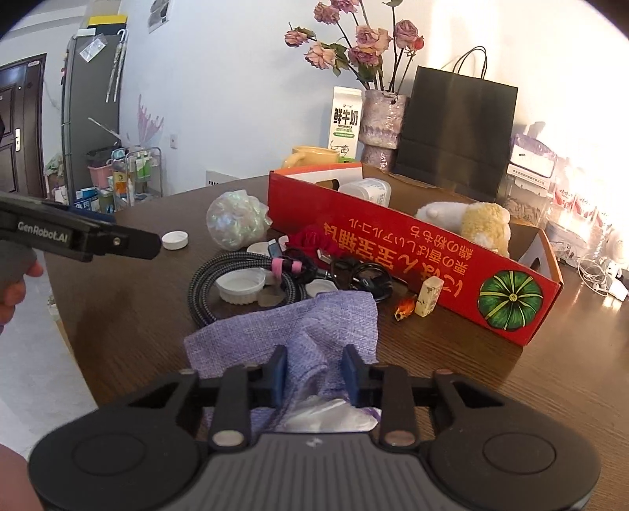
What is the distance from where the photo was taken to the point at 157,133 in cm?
151.0

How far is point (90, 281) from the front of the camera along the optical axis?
22.8cm

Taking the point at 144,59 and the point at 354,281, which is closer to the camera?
the point at 354,281

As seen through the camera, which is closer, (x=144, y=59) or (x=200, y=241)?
(x=200, y=241)

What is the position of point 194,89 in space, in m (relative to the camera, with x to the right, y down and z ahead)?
(-0.627, -1.004, 1.168)

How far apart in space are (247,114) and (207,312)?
111.4cm

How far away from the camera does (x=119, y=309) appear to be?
204 mm

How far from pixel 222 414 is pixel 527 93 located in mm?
836

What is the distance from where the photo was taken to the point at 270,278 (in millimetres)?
240

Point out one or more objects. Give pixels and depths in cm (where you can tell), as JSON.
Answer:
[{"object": "purple cloth", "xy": [299, 330]}, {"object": "red box", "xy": [393, 243], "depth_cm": 26.6}]

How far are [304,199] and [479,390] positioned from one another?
0.273 metres

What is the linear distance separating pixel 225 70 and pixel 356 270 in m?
1.273

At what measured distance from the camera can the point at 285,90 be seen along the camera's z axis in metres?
0.882

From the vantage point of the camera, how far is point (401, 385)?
81mm

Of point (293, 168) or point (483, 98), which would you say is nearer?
point (293, 168)

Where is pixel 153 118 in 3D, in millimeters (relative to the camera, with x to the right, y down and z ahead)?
(-1068, -1088, 1486)

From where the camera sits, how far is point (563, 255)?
0.457 meters

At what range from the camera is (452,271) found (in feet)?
0.786
